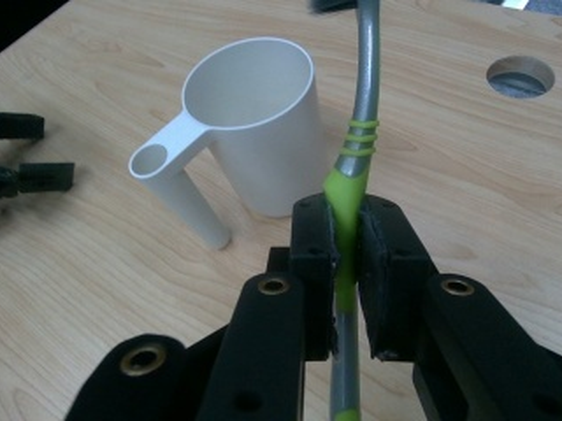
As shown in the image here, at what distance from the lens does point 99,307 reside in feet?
0.898

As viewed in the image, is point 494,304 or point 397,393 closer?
point 494,304

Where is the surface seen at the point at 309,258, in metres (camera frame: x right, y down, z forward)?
(0.006, 0.010, 0.076)

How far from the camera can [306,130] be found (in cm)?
21.3

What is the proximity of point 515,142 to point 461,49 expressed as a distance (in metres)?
0.109

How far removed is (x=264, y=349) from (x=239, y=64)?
218 millimetres

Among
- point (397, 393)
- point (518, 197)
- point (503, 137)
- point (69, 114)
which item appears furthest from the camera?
point (69, 114)

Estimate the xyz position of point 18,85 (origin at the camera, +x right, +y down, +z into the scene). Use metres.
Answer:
(-0.295, -0.142, 0.447)

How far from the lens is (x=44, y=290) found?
292 mm

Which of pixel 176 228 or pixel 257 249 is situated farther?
pixel 176 228

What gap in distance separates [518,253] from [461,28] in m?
0.223

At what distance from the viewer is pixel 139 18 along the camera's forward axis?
466mm

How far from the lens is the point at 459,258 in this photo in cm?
23.2

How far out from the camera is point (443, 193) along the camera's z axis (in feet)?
0.845

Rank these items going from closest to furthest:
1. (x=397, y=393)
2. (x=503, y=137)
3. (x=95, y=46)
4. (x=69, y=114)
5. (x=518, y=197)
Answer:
(x=397, y=393) < (x=518, y=197) < (x=503, y=137) < (x=69, y=114) < (x=95, y=46)

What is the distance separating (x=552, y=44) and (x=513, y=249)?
0.197 m

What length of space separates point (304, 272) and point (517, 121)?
10.70 inches

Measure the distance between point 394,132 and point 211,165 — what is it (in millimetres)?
150

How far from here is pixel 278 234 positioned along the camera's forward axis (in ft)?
0.888

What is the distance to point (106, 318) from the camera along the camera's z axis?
26.8 centimetres

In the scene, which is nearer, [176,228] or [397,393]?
[397,393]

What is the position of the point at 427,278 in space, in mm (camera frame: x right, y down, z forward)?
(29, 13, 74)

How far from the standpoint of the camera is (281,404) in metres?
0.047
